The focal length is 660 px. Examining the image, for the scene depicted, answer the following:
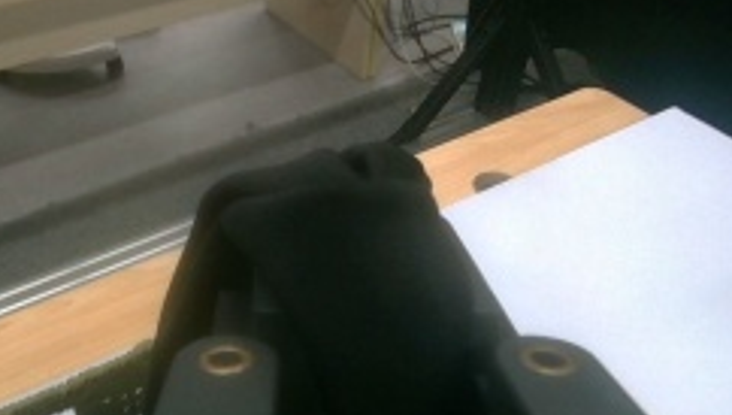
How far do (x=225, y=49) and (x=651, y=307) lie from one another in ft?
5.803

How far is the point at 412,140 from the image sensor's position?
1754 millimetres

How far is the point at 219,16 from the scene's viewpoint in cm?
224.7

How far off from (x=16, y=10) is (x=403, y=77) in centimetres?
111.4

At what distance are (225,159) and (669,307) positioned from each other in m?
1.264

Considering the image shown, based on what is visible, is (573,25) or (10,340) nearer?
(10,340)

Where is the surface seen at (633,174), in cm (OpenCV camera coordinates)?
(26.3, -3.3, 69.5)

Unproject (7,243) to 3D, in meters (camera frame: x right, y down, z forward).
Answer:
(-0.794, 0.080, 1.363)

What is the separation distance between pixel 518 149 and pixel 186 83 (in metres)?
1.396

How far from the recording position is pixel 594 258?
0.597 m

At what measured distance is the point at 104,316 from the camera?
0.519 meters

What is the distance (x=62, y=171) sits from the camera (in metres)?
1.562

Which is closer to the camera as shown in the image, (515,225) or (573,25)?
(515,225)

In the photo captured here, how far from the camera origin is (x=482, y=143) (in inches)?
29.48

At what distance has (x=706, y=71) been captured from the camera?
1591 mm

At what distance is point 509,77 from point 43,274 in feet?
4.099

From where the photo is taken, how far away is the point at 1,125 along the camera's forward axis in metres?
1.685

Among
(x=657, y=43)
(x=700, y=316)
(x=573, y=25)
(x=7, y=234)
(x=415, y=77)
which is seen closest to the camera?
(x=700, y=316)

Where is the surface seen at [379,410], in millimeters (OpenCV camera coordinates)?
(1, 24, 77)

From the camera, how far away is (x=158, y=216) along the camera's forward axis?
147.1 cm

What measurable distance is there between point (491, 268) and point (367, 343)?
20.06 inches

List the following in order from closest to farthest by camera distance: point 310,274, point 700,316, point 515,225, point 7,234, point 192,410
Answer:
point 192,410, point 310,274, point 700,316, point 515,225, point 7,234

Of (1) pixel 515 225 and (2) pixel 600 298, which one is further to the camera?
(1) pixel 515 225
